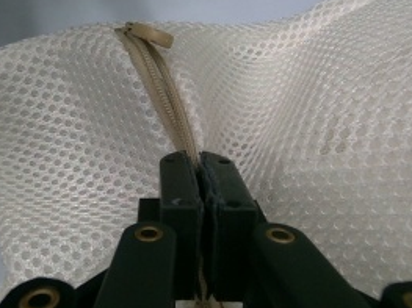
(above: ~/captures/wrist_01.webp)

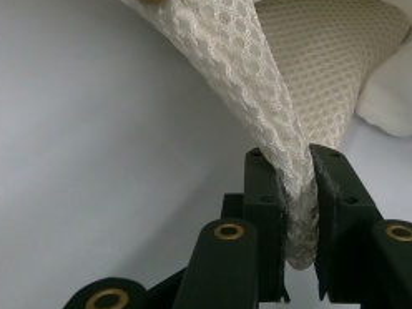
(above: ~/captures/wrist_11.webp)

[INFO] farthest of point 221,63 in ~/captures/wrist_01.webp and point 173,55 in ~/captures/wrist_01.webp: point 221,63 in ~/captures/wrist_01.webp
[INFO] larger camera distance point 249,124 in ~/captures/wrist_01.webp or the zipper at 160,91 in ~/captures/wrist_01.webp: point 249,124 in ~/captures/wrist_01.webp
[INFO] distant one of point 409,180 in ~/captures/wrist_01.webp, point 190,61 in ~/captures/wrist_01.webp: point 190,61 in ~/captures/wrist_01.webp
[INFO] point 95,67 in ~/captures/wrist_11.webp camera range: 18.4 cm
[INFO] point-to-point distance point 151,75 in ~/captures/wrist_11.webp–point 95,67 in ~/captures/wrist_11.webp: 2.7 cm
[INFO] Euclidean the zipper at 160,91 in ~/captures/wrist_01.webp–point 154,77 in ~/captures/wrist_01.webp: 0.5 cm
